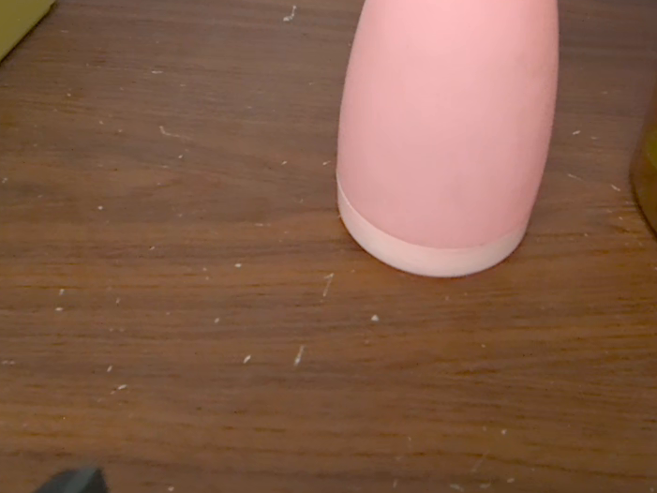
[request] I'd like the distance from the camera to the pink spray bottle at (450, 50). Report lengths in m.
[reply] 0.190
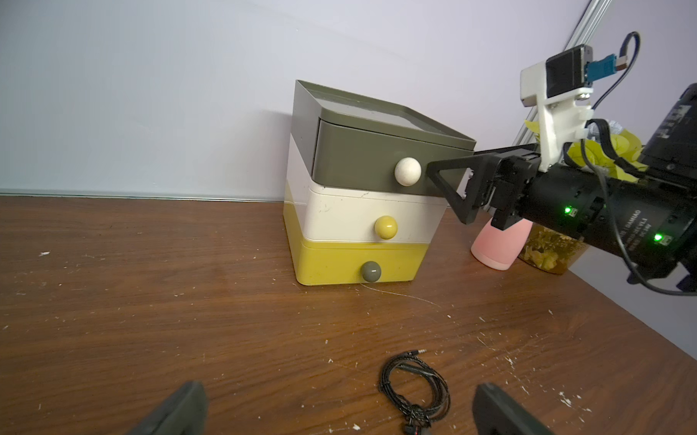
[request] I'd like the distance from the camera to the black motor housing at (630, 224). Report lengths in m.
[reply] 0.203
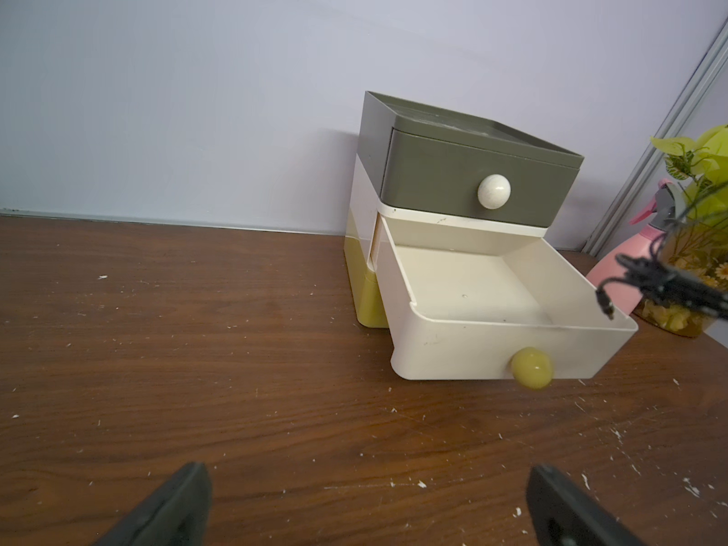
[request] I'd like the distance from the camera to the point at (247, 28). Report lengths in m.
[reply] 0.427
